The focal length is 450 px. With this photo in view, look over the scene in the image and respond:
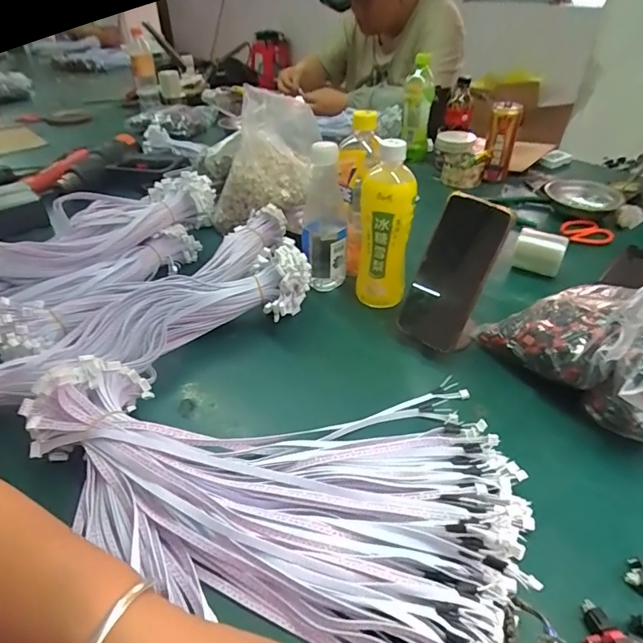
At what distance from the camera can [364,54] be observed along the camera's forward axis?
1294 millimetres

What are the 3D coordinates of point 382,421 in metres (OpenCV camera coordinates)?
(0.060, 0.098, 0.442)

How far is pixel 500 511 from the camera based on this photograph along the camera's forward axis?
33.8cm

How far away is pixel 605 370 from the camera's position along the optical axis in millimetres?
405

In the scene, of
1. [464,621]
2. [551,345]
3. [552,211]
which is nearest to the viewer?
[464,621]

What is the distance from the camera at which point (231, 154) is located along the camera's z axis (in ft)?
2.542

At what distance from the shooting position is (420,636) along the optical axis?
27.8 centimetres

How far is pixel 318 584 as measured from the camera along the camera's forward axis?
0.995 ft

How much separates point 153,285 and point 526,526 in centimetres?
45.3

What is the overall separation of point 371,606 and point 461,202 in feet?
1.258

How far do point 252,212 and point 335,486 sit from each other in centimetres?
47.1

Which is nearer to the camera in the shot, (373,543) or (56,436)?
(373,543)

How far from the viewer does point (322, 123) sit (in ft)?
3.954

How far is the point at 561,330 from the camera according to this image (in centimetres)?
46.4

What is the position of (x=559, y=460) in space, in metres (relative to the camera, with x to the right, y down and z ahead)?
(0.216, 0.126, 0.408)

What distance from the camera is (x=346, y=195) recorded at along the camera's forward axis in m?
0.587

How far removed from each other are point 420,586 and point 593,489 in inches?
7.41

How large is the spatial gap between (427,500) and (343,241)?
346mm

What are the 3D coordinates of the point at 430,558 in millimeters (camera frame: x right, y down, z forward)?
(78, 169, 322)

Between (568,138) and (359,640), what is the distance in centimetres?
208.1

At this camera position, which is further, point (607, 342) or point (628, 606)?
point (607, 342)

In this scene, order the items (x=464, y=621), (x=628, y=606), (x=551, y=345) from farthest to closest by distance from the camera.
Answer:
(x=551, y=345) > (x=628, y=606) > (x=464, y=621)

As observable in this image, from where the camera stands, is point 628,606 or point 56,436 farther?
point 56,436
